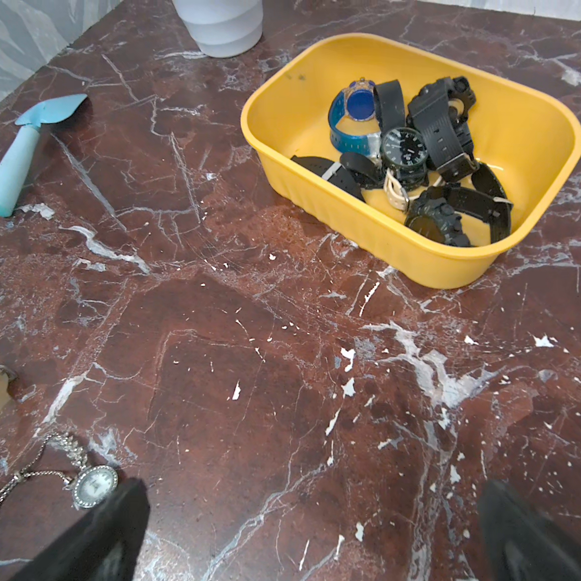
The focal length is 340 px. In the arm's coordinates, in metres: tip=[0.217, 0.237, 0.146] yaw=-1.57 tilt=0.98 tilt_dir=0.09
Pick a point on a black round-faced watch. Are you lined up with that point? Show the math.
Black round-faced watch: pixel (403, 142)
Where the gripper would land if it went straight down: (340, 500)
Gap right in the image: about 0.063 m
Gap up in the image: about 0.246 m
Image right, in the arm's axes = (cos(yaw), sin(yaw)) = (cos(-1.57), sin(-1.57)) = (0.001, -1.000)
Image up, in the arm's axes = (-sin(yaw), cos(yaw)) = (1.000, 0.001)
Move = gap right * image right + gap up * image up = 0.063 * (0.001, -1.000) + 0.246 * (1.000, 0.001) = (0.246, -0.063) m
Target = tip + move = (0.217, 0.237) + (0.246, -0.063) = (0.463, 0.174) m
Length of the move = sqrt(0.246^2 + (-0.063)^2) = 0.254 m
Lined up (within 0.02 m)? 0.254 >= 0.02, so no
